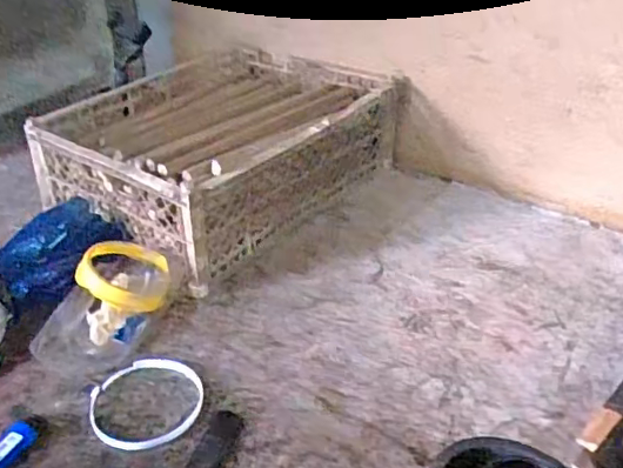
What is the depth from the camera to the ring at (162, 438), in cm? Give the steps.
Edge pixels: (88, 404), (203, 404)
Physical span across the line of sight ≈ 10.4 cm
Span in pixels = 203 - 88 = 115 px
Focal length ≈ 660 px
Distance from the camera = focal length × physical span / span in pixels = 660 × 10.4 / 115 = 59.7 cm
